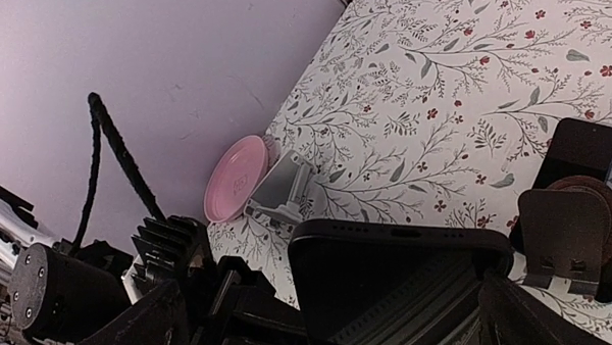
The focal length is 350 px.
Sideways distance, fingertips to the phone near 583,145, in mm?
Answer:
Right by 247 millimetres.
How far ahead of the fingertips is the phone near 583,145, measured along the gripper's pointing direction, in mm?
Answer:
174 millimetres.
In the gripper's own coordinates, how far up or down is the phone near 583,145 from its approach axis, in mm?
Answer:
Down by 49 millimetres.
